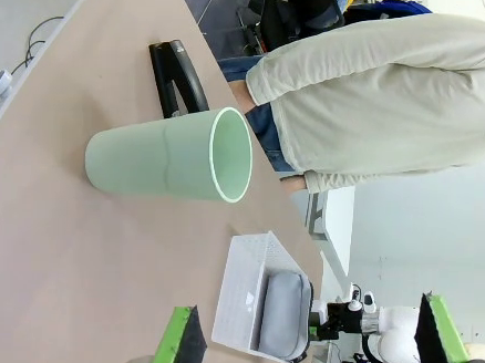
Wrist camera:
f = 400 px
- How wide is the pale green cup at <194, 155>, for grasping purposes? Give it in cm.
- I'd put it at 7 cm.
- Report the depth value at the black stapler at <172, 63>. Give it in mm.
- It's roughly 478 mm from the lens.
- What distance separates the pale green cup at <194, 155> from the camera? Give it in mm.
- 325 mm.
